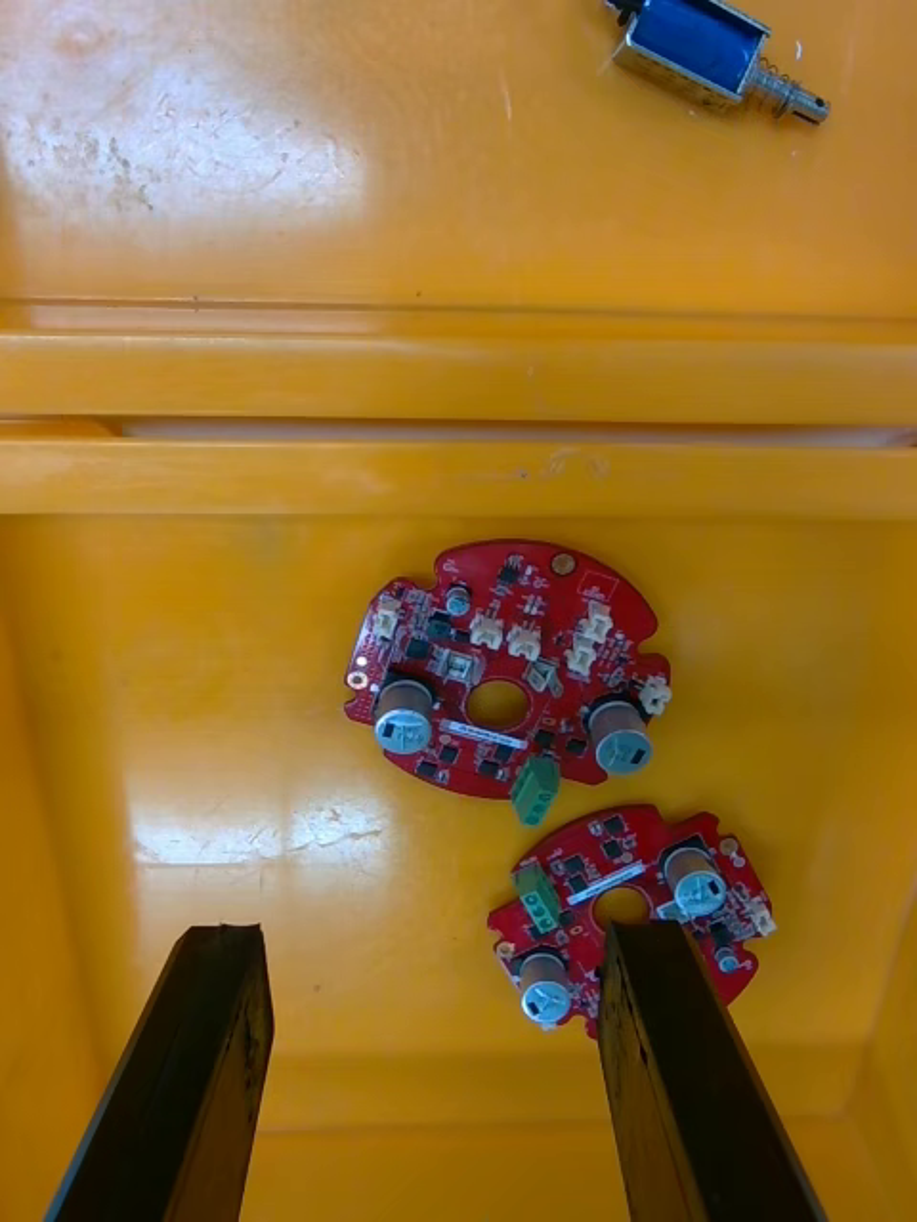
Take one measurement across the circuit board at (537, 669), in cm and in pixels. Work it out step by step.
Physical size ≈ 9.3 cm
Endpoints: (348, 669), (667, 669)
Size in the image = 667 - 348 = 319 px
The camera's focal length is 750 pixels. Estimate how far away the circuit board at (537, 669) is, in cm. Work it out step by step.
Distance from the camera = focal length * physical size / size in the image = 750 * 9.3 / 319 = 21.9 cm
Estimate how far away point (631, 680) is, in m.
0.219
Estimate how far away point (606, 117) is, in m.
0.180
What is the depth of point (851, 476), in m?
0.146
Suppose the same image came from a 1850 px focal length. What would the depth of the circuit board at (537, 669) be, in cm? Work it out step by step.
Distance from the camera = focal length * physical size / size in the image = 1850 * 9.3 / 319 = 53.9 cm
